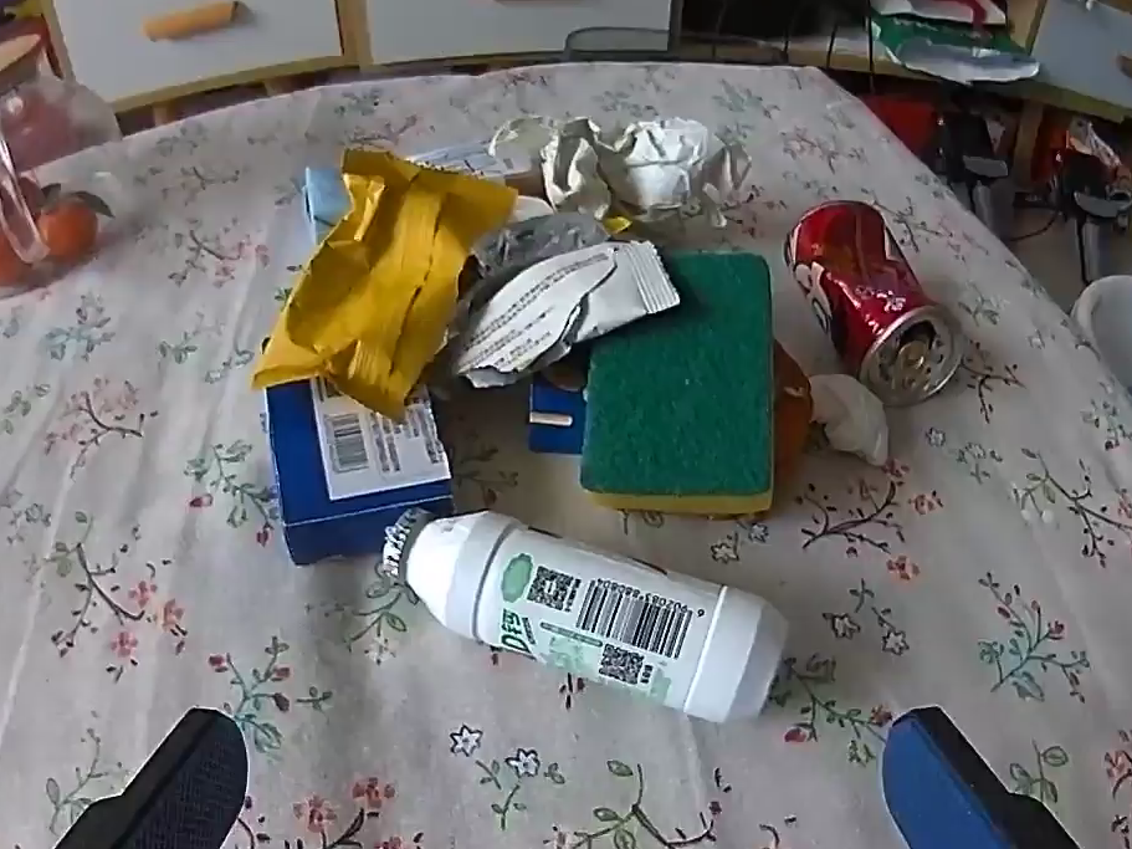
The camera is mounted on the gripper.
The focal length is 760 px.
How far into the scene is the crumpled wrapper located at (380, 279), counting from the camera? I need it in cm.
26.1 cm.
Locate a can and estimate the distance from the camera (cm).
(871, 297), 27.1 cm
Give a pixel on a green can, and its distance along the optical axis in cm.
Not in this picture.
